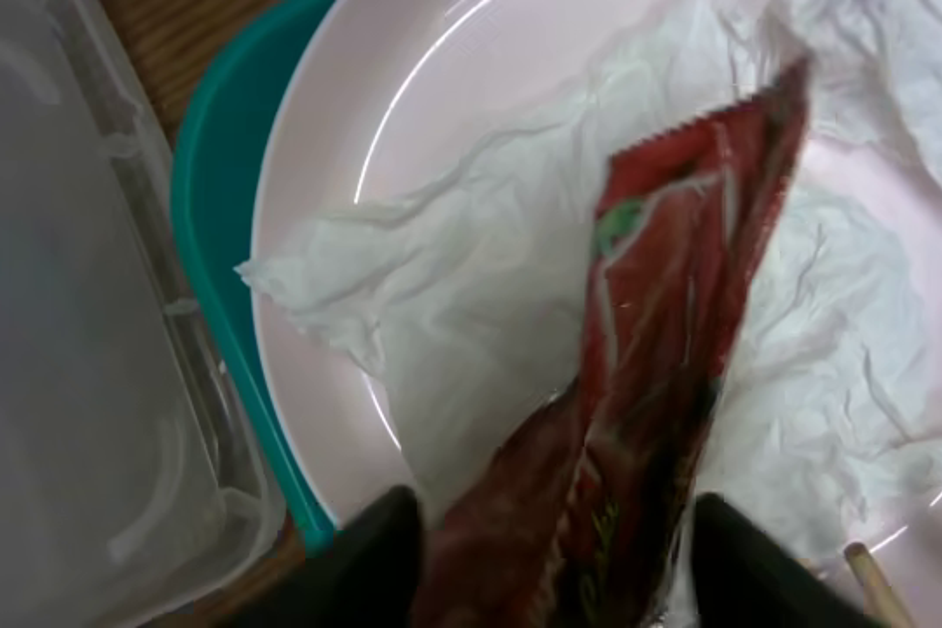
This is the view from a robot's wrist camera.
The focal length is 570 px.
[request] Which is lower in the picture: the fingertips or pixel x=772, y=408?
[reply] The fingertips
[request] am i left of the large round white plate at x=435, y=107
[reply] No
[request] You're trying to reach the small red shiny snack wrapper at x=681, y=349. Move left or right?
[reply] right
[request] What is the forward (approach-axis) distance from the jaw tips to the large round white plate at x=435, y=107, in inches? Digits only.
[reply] 2.7
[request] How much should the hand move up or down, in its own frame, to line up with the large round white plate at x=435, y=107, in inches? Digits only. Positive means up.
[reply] 2.3
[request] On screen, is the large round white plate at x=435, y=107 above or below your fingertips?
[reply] Above
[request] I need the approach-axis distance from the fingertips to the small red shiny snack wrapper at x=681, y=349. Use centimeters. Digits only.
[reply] 0.9
